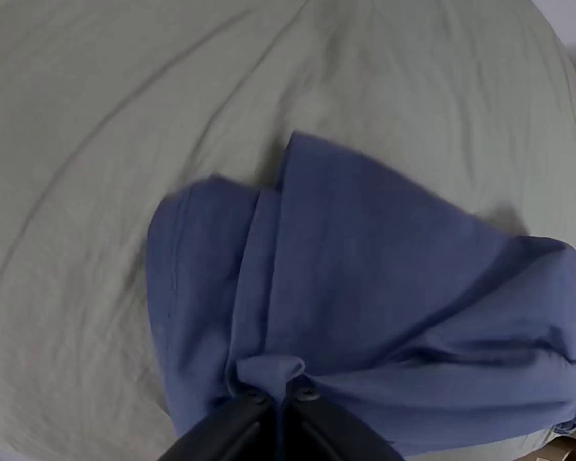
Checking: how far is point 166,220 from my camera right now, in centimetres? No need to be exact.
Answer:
Approx. 12 cm
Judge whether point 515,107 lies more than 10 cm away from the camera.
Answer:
Yes
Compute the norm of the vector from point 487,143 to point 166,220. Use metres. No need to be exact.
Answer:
Approx. 0.24 m
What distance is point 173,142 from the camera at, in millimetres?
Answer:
Approx. 124 mm
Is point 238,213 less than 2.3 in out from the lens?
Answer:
No
